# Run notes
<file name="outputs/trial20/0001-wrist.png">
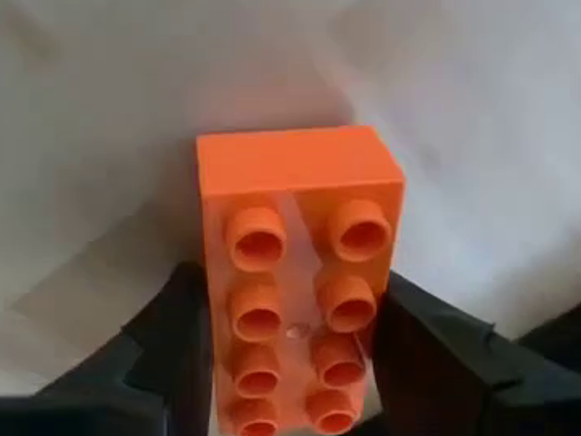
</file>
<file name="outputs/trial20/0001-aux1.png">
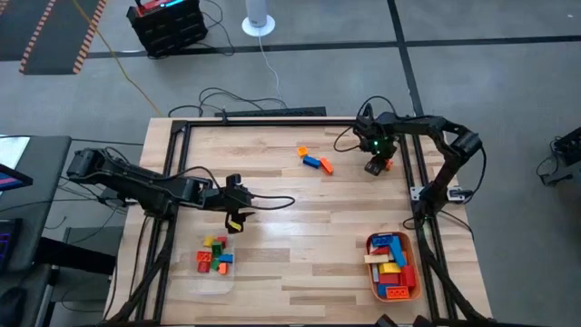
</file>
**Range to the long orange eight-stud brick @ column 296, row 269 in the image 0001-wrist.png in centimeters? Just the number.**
9.0

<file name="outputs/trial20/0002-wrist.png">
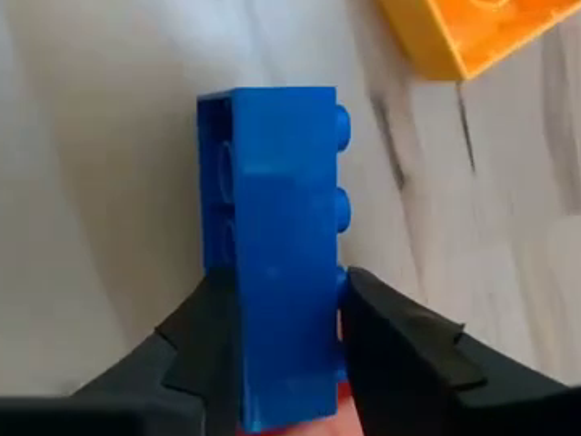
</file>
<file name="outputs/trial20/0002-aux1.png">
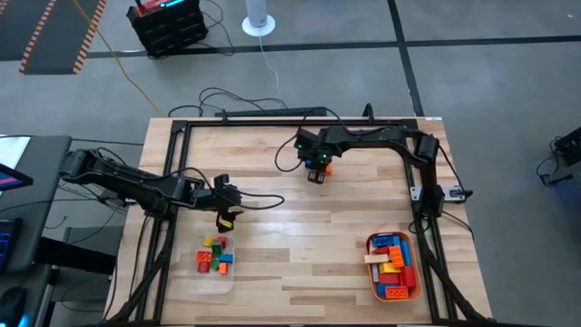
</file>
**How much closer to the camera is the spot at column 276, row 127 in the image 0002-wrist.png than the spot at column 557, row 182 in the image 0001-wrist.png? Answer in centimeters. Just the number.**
3.5

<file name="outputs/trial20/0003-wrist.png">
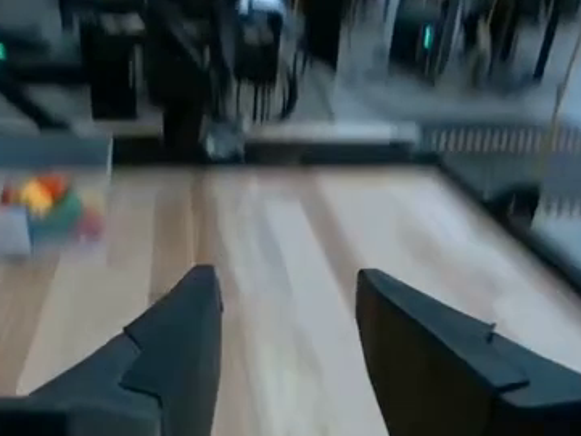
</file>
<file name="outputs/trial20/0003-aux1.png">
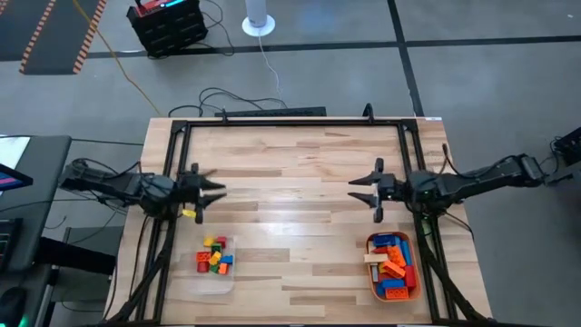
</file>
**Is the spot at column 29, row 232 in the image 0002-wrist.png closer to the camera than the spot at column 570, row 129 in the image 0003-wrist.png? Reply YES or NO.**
YES

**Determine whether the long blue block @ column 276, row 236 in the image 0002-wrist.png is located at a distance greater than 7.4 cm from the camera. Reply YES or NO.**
YES

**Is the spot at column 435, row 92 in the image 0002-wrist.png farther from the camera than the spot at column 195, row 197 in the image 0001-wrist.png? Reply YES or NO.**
YES

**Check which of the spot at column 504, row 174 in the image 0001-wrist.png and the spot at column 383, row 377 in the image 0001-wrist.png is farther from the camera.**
spot at column 504, row 174 in the image 0001-wrist.png

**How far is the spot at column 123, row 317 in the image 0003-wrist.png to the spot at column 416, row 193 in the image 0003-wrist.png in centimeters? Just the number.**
43.3

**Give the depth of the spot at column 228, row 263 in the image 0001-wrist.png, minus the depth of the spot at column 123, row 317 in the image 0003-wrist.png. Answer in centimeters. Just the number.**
-34.2

